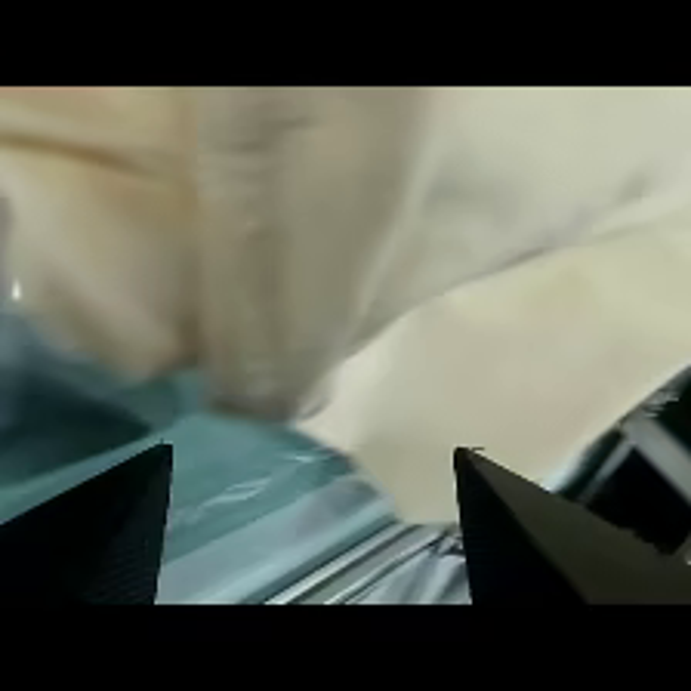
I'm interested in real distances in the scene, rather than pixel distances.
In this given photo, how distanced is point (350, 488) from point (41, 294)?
0.512ft

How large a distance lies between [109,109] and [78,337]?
4.4cm

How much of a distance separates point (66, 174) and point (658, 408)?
444 mm

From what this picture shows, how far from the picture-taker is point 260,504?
0.742ft

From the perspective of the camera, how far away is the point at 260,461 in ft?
0.694

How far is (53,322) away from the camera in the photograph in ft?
0.441

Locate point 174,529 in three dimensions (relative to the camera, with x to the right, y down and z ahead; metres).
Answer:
(-0.040, 0.047, 0.201)

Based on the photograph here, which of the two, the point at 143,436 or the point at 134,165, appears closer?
the point at 134,165

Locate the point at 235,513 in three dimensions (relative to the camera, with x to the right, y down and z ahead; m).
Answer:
(-0.025, 0.046, 0.219)

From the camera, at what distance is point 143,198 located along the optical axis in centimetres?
13.1

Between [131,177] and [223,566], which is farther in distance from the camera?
[223,566]

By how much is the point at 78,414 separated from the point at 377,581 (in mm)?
212

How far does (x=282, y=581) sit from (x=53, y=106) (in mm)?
197

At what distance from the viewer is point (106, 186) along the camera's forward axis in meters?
0.125

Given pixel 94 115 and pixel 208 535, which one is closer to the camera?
pixel 94 115

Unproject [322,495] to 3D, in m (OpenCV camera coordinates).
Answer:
(0.000, 0.046, 0.250)

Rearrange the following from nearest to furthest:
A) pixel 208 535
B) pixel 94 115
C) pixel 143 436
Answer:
pixel 94 115, pixel 143 436, pixel 208 535

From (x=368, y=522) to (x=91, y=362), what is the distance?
0.170 meters

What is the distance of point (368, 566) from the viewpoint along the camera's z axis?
1.032 ft

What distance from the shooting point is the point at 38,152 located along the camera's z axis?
11.5cm

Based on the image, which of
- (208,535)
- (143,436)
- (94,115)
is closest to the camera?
(94,115)

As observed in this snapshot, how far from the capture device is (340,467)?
0.247 meters

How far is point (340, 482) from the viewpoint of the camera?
0.254m
